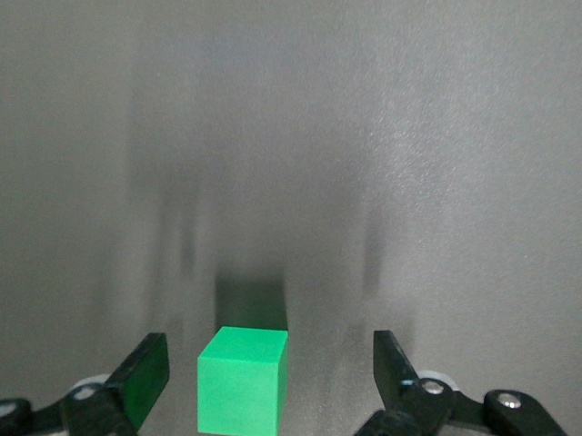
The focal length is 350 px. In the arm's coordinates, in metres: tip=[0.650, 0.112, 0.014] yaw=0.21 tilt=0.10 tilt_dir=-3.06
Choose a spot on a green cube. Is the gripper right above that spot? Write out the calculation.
Green cube: at (242, 379)
Spot straight below the gripper: (271, 355)
Offset right in the image ≈ -0.009 m
Offset up in the image ≈ -0.002 m
Image right, in the arm's axes = (cos(yaw), sin(yaw)) = (cos(0.21), sin(0.21)) = (0.978, 0.208)
Image up, in the arm's axes = (-sin(yaw), cos(yaw)) = (-0.208, 0.978)
Move = offset right × image right + offset up × image up = -0.009 × (0.978, 0.208) + (-0.002) × (-0.208, 0.978) = (-0.008, -0.004) m
Target = tip + move = (0.650, 0.112) + (-0.008, -0.004) = (0.642, 0.108) m
Distance to move = √((-0.008)² + (-0.004)²) = 0.009 m
Lined up (within 0.02 m)? 0.009 < 0.02, so yes
